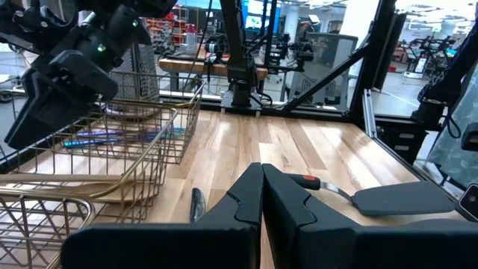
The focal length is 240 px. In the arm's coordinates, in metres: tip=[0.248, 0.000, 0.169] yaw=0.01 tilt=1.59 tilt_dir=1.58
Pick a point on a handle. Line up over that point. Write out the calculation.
Handle: pixel (308, 181)
Going straight down, the gripper lands: below the picture
Offset right in the picture ≈ 0.110 m
Offset up in the picture ≈ 0.245 m
Picture right, in the arm's axes = (cos(yaw), sin(yaw)) = (cos(0.01), sin(0.01)) = (1.000, 0.010)
Picture up, in the arm's axes = (-sin(yaw), cos(yaw)) = (-0.010, 1.000)
Move = offset right × picture right + offset up × picture up = 0.110 × (1.000, 0.010) + 0.245 × (-0.010, 1.000) = (0.108, 0.246) m
Goal = tip + move = (0.248, 0.000) + (0.108, 0.246) = (0.356, 0.246) m
Length of the move = √(0.108² + 0.246²) = 0.269 m
Lined up to begin with (within 0.02 m)? 0.269 ≥ 0.02, so no
